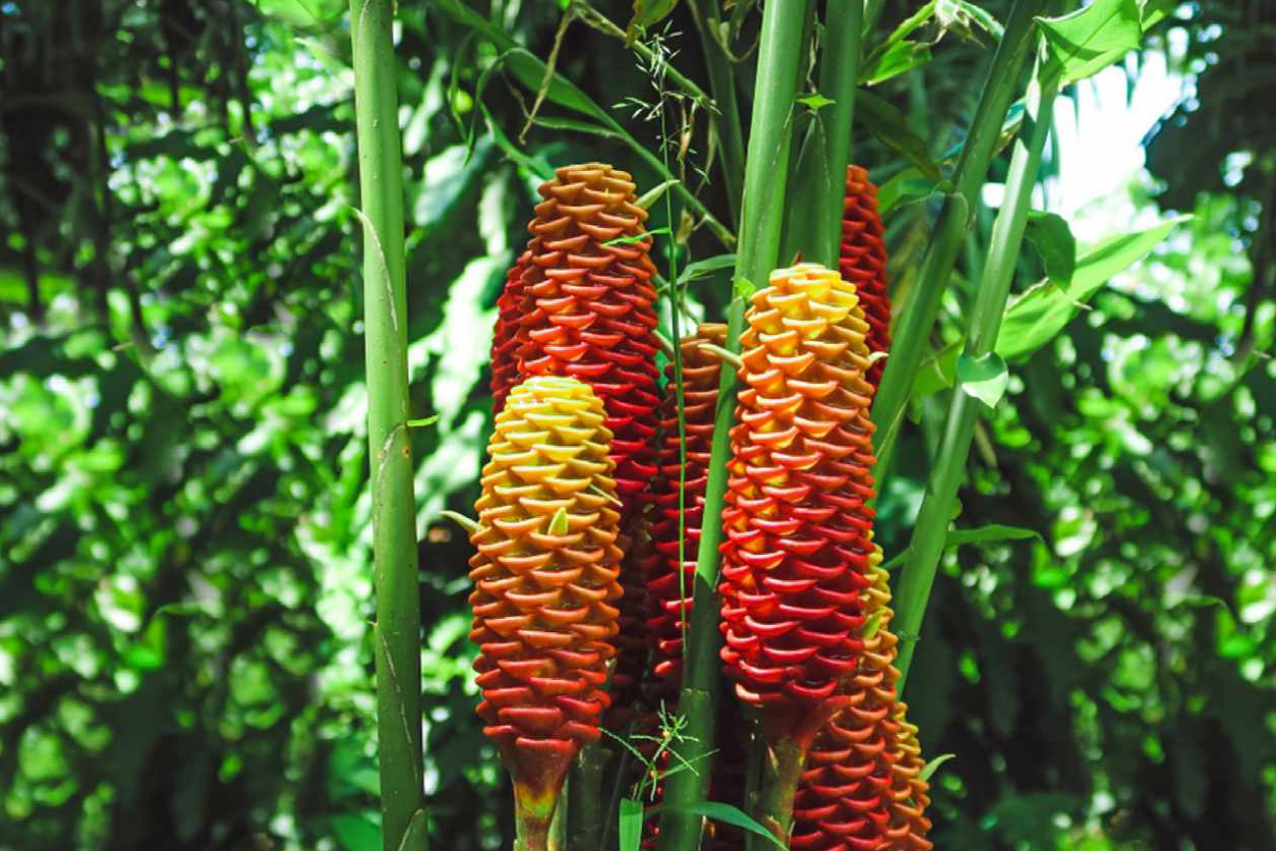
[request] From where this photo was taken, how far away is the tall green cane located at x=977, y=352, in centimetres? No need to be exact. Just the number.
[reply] 92
